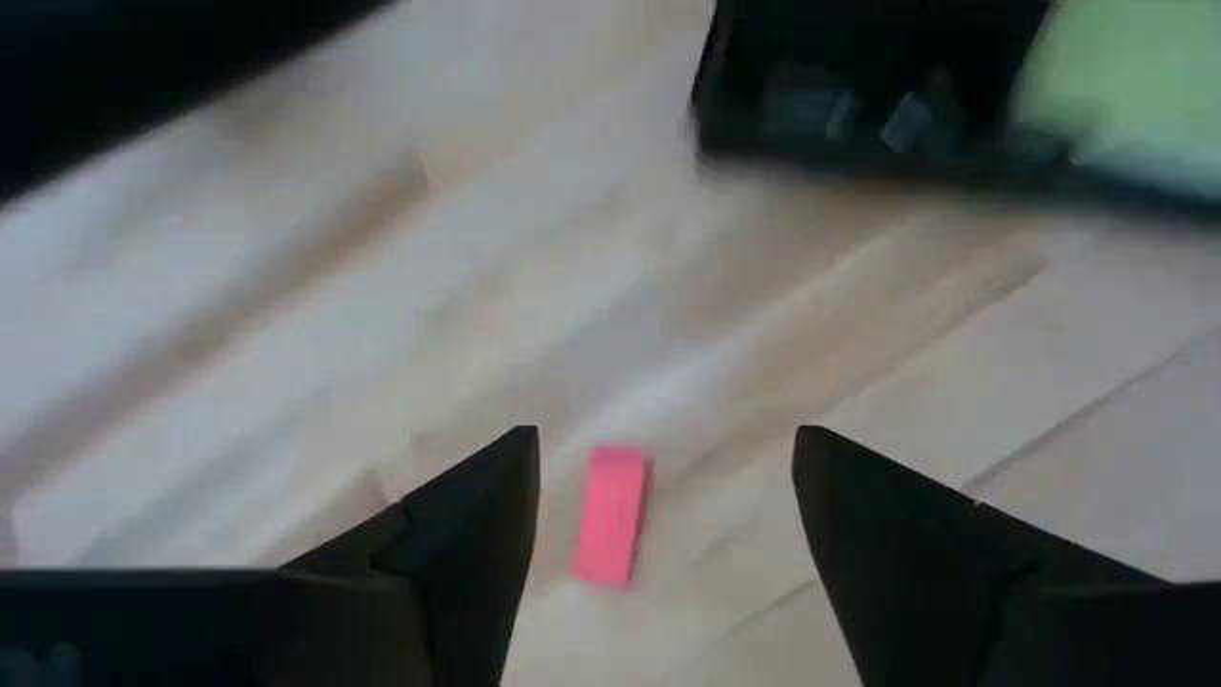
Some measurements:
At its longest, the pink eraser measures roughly 5 centimeters.
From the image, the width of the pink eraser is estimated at 2 centimeters.
